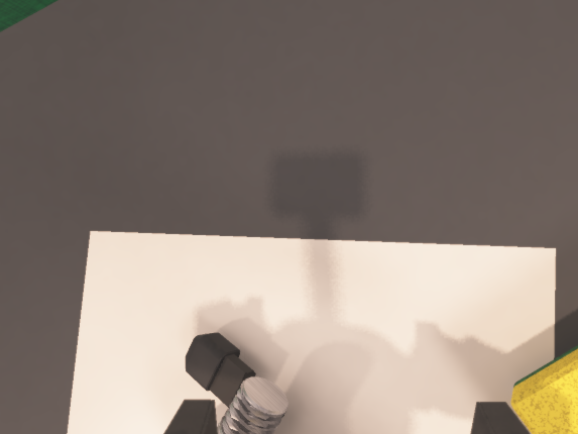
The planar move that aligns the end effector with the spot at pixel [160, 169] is 0.113 m to the left and 0.034 m up.
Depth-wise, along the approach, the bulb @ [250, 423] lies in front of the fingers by 0.056 m.
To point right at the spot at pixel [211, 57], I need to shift 0.076 m to the left and 0.104 m up.
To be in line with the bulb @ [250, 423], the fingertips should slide 0.038 m to the left.
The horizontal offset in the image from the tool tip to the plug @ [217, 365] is 0.061 m to the left.
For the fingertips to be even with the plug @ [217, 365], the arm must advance 0.092 m.
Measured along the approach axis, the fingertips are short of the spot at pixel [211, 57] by 0.204 m.
